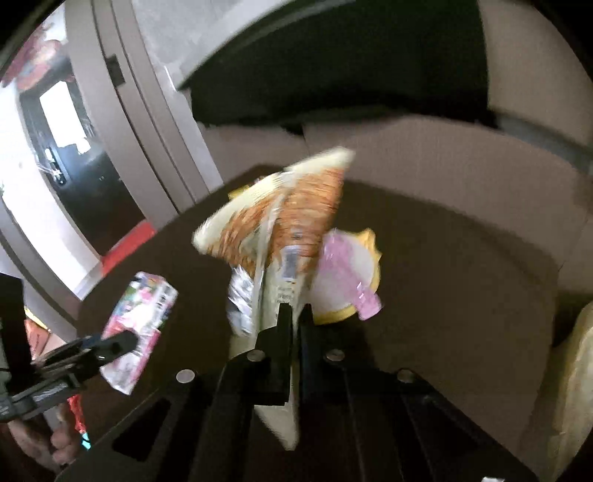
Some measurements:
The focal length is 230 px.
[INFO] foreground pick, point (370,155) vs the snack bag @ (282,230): snack bag @ (282,230)
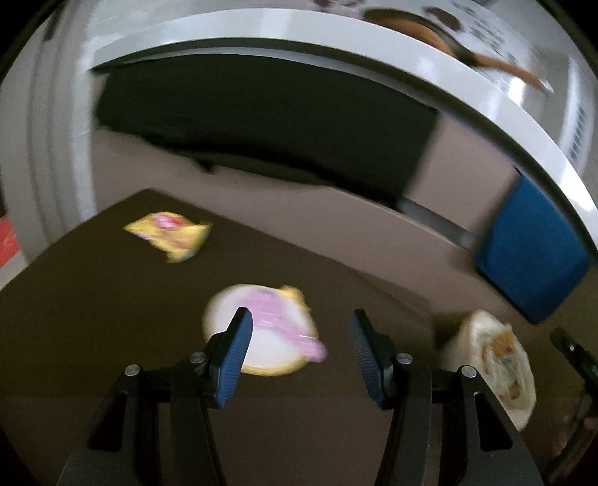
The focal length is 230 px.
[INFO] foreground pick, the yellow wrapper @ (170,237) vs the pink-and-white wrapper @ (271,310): pink-and-white wrapper
